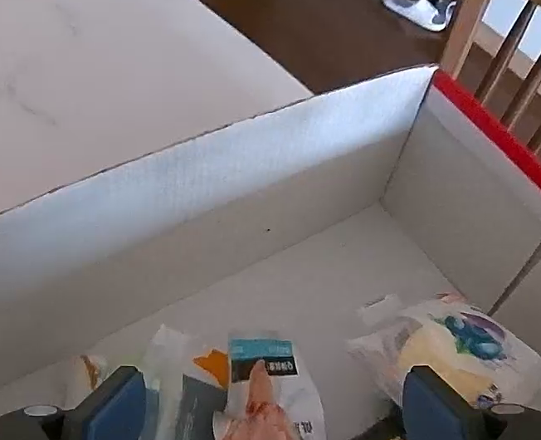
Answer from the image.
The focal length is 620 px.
### Depth of the spot at pixel column 86, row 108 from the viewer in inches? Leave out the unit.
15.9

### Depth of the spot at pixel column 60, row 77 from the viewer in inches? Leave out the unit.
16.5

### Depth of the spot at pixel column 27, row 310 from the viewer in inches? Leave out the unit.
9.6

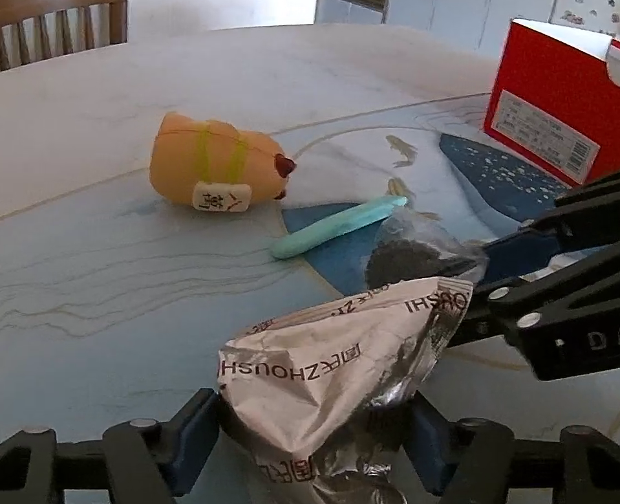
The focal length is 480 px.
### Depth of the spot at pixel column 246, row 465 from the viewer in inches? Leave out the unit.
6.2

### Depth of the spot at pixel column 225, row 104 from the viewer in inches? Leave out the unit.
15.4

### Depth of the spot at pixel column 141, row 134 from the viewer in inches? Leave out the unit.
13.2

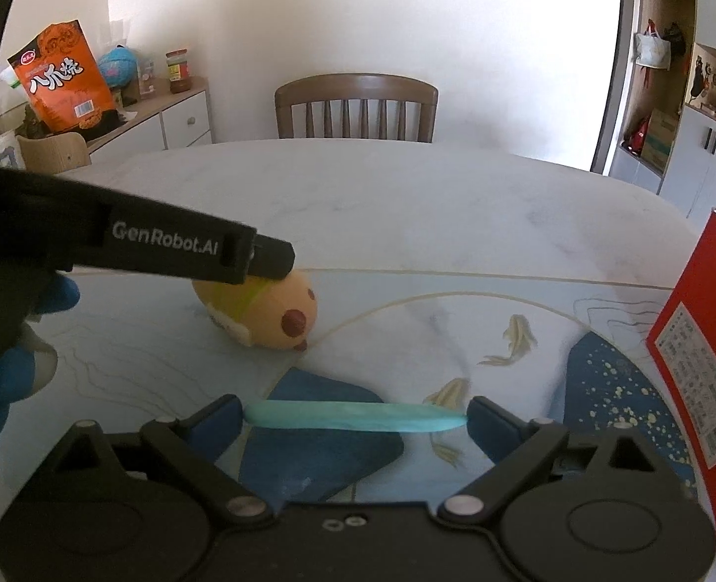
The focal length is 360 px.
### Depth of the spot at pixel column 400, row 258 from the viewer in inches? Leave out the unit.
10.5

### Depth of the spot at pixel column 273, row 228 from the viewer in inches? Leave out the unit.
11.7

### Depth of the spot at pixel column 488, row 73 from the viewer in inches? Leave out the unit.
36.5

